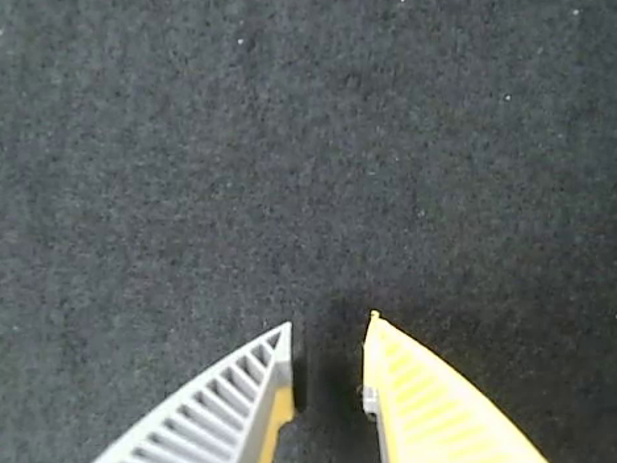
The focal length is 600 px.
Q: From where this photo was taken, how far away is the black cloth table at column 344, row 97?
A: 13.8 centimeters
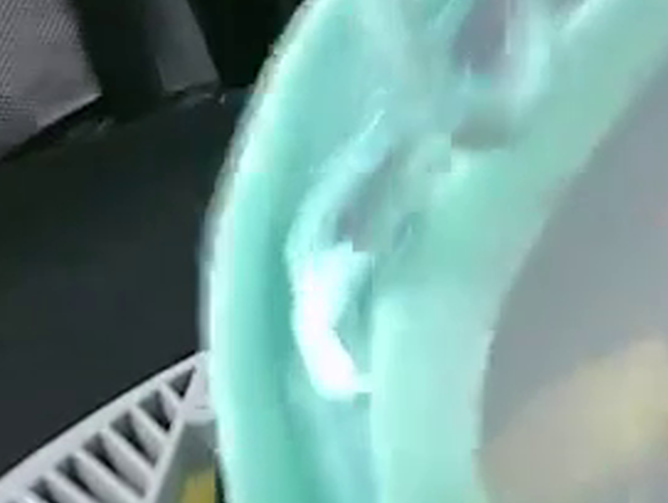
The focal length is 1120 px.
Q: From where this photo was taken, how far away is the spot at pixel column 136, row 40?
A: 65.8 centimeters
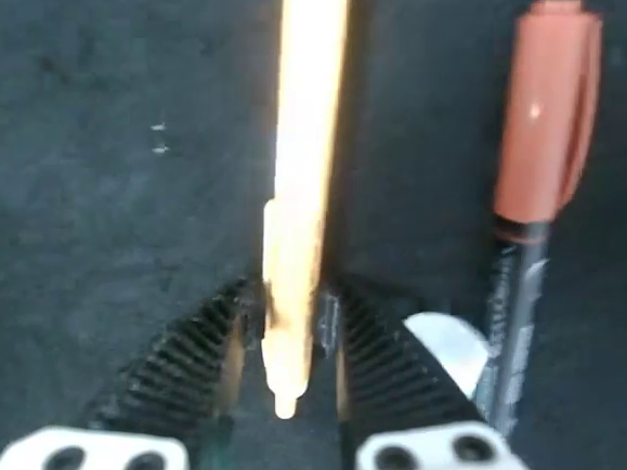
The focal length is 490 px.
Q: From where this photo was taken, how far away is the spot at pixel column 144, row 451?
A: 7.6 centimeters
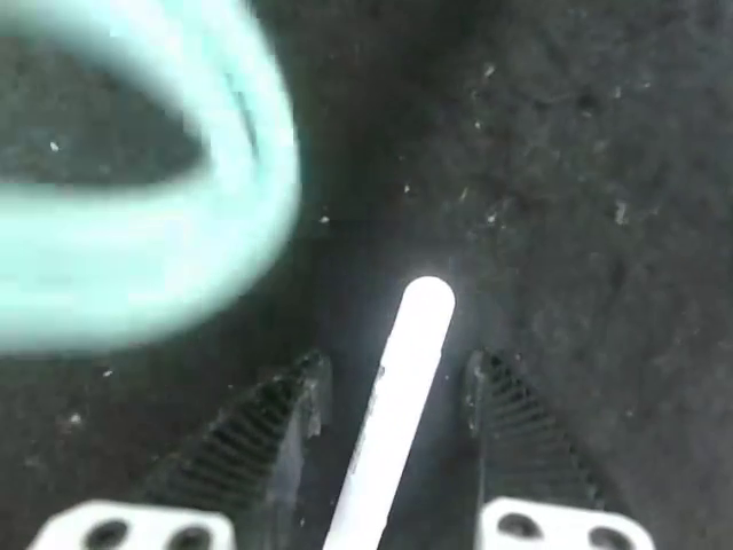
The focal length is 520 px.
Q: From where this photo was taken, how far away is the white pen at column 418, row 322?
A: 13.0 centimeters
